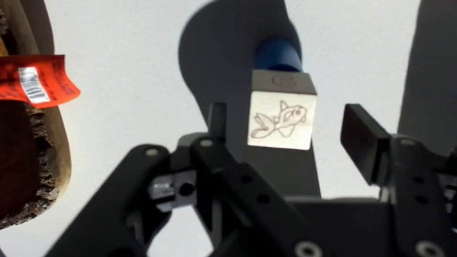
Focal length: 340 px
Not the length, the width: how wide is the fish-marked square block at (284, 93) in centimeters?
3.0

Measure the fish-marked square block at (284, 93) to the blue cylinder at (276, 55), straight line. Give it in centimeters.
5.6

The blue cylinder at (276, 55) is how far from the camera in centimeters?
20.6

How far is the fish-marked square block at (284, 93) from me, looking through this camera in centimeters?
15.5

